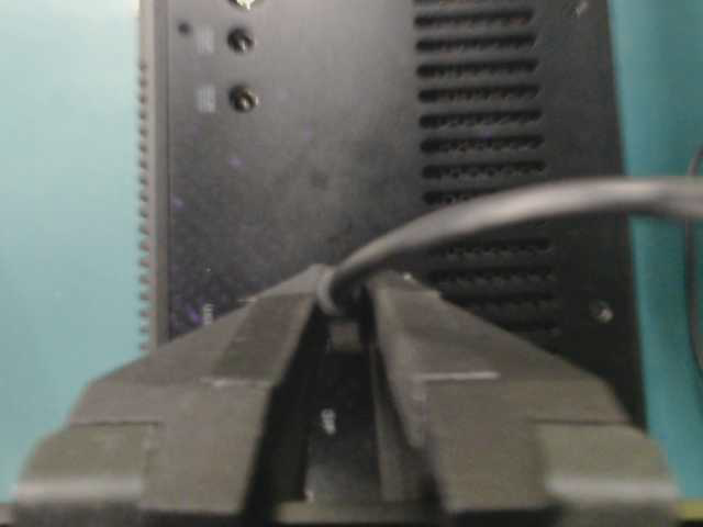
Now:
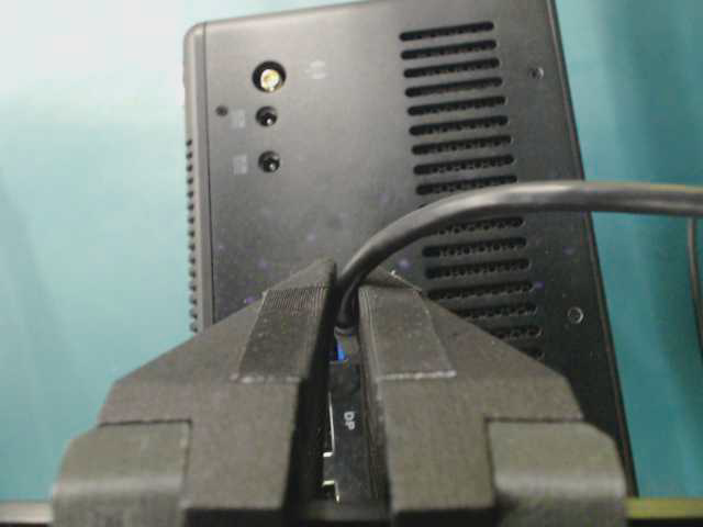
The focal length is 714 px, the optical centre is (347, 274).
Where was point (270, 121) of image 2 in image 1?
[245, 46]
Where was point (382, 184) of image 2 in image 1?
[380, 137]
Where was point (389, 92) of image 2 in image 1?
[393, 20]
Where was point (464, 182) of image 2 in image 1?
[478, 140]
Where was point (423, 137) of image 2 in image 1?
[432, 80]
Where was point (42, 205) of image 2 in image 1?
out of view
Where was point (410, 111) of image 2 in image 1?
[418, 46]
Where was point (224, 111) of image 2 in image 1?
[188, 29]
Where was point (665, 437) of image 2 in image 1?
[649, 406]
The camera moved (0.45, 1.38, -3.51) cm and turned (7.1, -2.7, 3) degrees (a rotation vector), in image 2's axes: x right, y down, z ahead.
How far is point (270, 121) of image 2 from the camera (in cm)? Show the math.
Same point in image 1: (245, 46)
Lens distortion: small
With the camera's turn undone = (245, 46) rotated by (-7.1, 2.7, -3) degrees = (273, 146)
Parallax in y = 146 − 121 = 25 px
Pixels from centre = 146 − 274 = -128 px
Depth = (focal length × move down − pixels from centre × move ahead) / parallax = (714 × 1.38 − (-128) × (-3.51)) / 25 = (985.32 − 449.28) / 25 = 536.04 / 25 = 21.4 cm
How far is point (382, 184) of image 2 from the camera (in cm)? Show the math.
Same point in image 1: (380, 137)
Lens distortion: small
With the camera's turn undone = (380, 137) rotated by (-7.1, 2.7, -3) degrees = (408, 224)
Parallax in y = 224 − 184 = 40 px
Pixels from centre = 224 − 274 = -50 px
Depth = (focal length × move down − pixels from centre × move ahead) / parallax = (714 × 1.38 − (-50) × (-3.51)) / 40 = (985.32 − 175.5) / 40 = 809.82 / 40 = 20.2 cm
